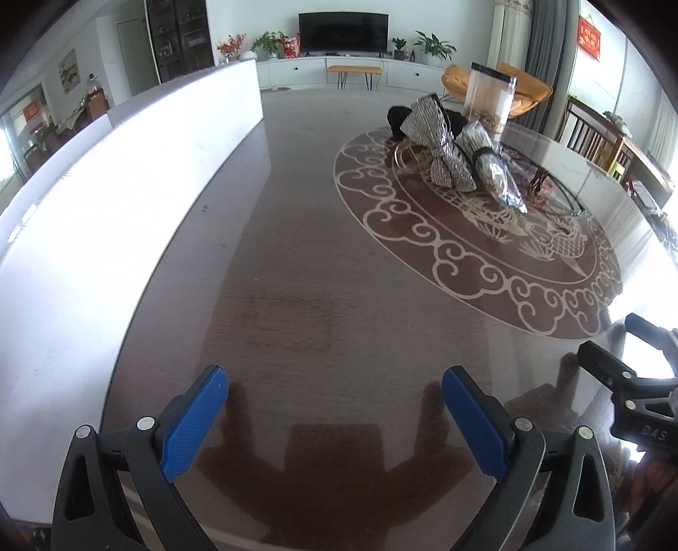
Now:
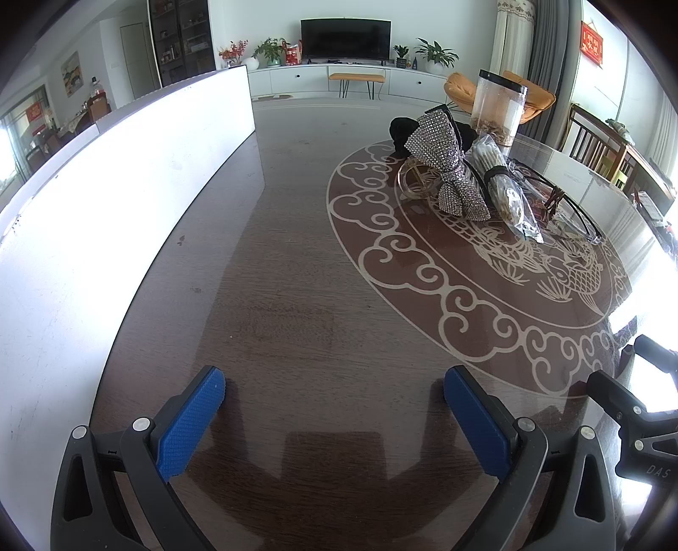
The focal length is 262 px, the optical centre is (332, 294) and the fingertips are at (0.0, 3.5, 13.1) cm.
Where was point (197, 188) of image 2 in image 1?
[214, 169]
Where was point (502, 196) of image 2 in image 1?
[487, 171]
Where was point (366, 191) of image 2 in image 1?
[368, 168]
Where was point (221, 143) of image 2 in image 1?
[234, 129]
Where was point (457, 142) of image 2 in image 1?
[445, 124]
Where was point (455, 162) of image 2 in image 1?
[443, 140]
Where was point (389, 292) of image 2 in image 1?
[389, 243]
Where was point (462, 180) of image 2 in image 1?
[450, 156]
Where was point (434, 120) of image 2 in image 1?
[425, 107]
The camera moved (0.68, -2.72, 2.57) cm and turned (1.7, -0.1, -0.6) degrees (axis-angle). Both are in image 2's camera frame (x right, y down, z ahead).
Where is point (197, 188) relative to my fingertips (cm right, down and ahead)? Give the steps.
In image 1: (214, 169)
Lens distortion: too large to triangulate
Depth by eye: about 20.4 cm
Right of the camera: about -12.5 cm
Down from the camera: about -9.7 cm
From the fingertips = (right, down, depth) - fingertips = (-12.5, -9.7, 20.4) - (0.0, 3.5, 13.1) = (-12.5, -13.2, 7.3) cm
Would closing now pinch that exact spot? no
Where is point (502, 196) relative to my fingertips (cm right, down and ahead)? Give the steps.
In image 1: (487, 171)
Lens distortion: too large to triangulate
Depth by eye: about 16.9 cm
Right of the camera: about 13.9 cm
Down from the camera: about -7.9 cm
From the fingertips = (right, down, depth) - fingertips = (13.9, -7.9, 16.9) - (0.0, 3.5, 13.1) = (13.9, -11.4, 3.8) cm
Would closing now pinch that exact spot? no
